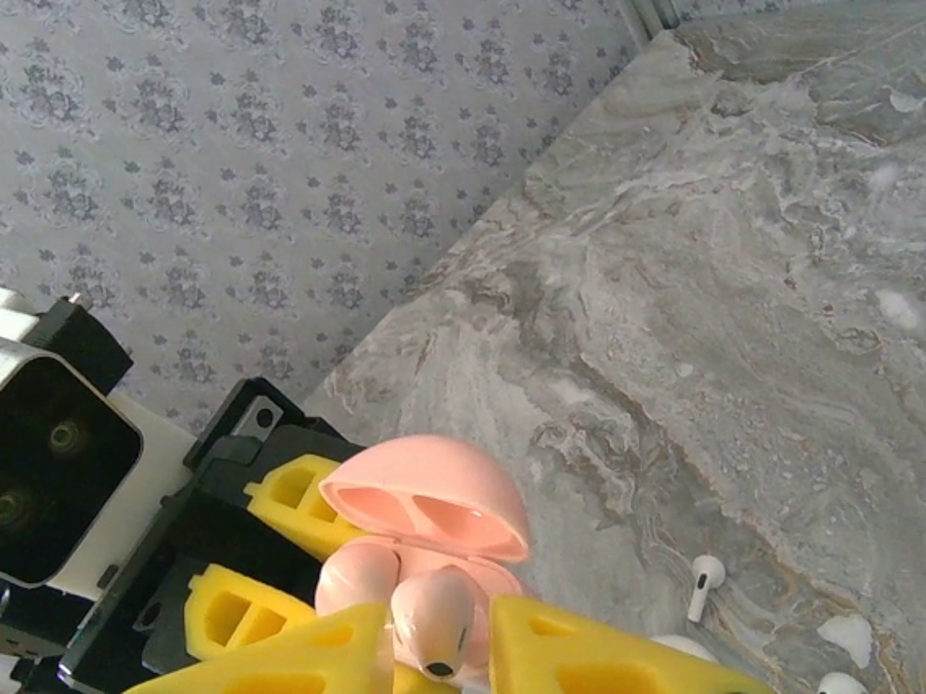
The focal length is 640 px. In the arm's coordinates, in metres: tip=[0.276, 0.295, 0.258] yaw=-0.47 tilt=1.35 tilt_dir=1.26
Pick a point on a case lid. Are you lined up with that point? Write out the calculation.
Case lid: at (440, 492)
Spot straight below the gripper: (465, 645)
Error right in the picture ~ 0.003 m
Error up in the picture ~ 0.024 m
Picture right, in the arm's axes = (cos(yaw), sin(yaw)) = (cos(-0.47), sin(-0.47)) = (0.892, -0.453)
Picture up, in the arm's axes = (-sin(yaw), cos(yaw)) = (0.453, 0.892)
Move = error right * picture right + error up * picture up = 0.003 * (0.892, -0.453) + 0.024 * (0.453, 0.892) = (0.014, 0.020) m
Goal = tip + move = (0.276, 0.295) + (0.014, 0.020) = (0.290, 0.315) m
Distance to move = sqrt(0.014**2 + 0.020**2) = 0.024 m
Lined up (within 0.02 m)? 0.024 >= 0.02, so no
